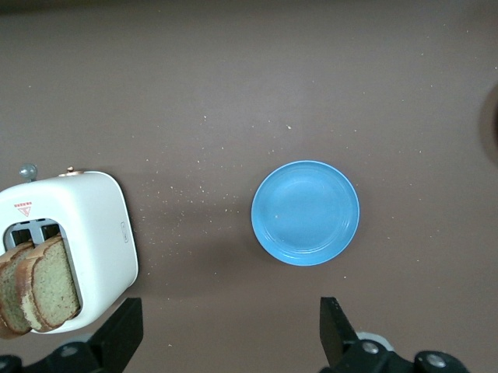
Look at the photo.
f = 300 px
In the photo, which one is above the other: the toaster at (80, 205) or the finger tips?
the toaster at (80, 205)

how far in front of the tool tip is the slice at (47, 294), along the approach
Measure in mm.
~202 millimeters

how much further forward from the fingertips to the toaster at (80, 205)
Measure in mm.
~261 millimeters

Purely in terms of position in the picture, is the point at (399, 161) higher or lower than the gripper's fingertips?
higher

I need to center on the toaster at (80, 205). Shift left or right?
left

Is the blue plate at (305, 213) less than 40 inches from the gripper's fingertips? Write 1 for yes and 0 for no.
1

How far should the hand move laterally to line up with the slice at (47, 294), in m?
left 0.245 meters

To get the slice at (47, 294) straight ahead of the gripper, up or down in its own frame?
down

